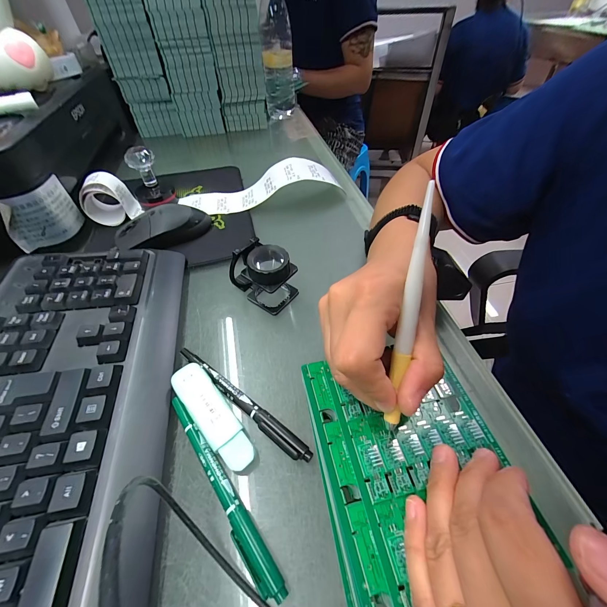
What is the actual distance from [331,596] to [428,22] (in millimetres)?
1753

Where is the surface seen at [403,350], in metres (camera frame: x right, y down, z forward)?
(0.055, 0.026, 0.154)

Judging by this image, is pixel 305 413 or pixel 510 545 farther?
pixel 305 413

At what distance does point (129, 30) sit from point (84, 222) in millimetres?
390

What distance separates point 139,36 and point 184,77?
8.8 centimetres

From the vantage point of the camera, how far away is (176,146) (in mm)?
607

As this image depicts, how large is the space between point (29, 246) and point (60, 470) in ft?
0.939

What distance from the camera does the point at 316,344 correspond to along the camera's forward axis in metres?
0.254

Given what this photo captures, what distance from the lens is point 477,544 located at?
0.361 ft

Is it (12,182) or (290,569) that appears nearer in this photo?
(290,569)

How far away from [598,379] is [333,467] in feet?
0.620

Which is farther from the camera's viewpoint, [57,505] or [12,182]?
[12,182]

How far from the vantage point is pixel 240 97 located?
22.37 inches

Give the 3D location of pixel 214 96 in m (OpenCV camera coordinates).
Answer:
(-0.177, -0.409, 0.555)

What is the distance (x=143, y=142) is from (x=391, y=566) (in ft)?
2.553

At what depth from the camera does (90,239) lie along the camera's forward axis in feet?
1.207

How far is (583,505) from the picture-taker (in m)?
0.173

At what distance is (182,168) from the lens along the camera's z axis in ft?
2.052

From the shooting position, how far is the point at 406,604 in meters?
0.126

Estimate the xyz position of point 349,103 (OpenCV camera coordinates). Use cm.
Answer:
(15.7, -68.3, 95.5)

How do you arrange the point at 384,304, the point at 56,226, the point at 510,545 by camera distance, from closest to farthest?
the point at 510,545, the point at 384,304, the point at 56,226

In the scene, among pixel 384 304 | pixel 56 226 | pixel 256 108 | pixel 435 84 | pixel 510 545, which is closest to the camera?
pixel 510 545

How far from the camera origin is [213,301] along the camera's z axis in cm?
29.6
